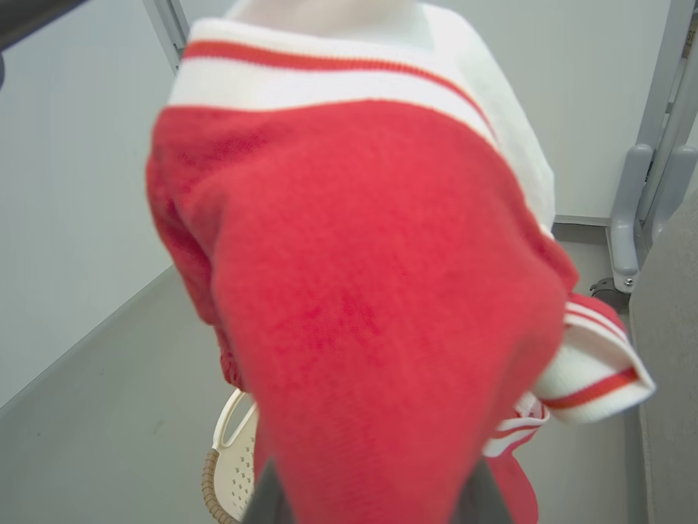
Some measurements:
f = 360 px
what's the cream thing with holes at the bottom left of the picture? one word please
basket
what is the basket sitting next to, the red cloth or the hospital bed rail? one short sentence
the basket is next to the red cloth, and i can't see a hospital bed rail.
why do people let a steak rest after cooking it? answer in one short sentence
resting helps the meat hold on to its juices when you cut it.
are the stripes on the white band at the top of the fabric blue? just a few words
no, they're red
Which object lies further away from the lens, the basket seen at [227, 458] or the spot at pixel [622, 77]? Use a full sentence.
Comparing the basket seen at [227, 458] with the spot at pixel [622, 77], the object at greater depth is the spot at pixel [622, 77].
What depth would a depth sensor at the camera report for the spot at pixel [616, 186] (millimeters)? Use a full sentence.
Seen from the camera, the spot at pixel [616, 186] lies at a depth of 665mm.
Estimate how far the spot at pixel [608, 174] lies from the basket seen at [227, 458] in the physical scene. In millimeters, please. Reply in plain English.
Straight-line distance, the basket seen at [227, 458] to the spot at pixel [608, 174]: 798mm.
